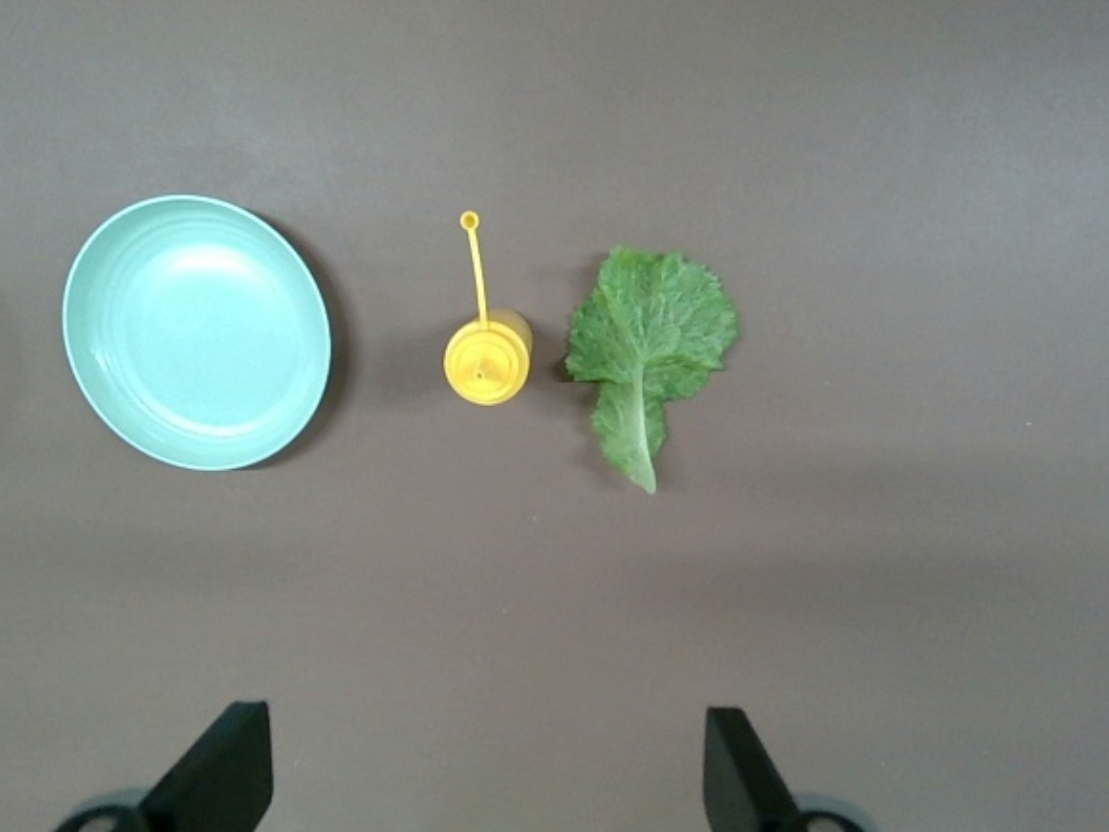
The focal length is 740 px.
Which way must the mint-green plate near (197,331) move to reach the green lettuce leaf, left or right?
right
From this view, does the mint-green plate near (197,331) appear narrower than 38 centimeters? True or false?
true
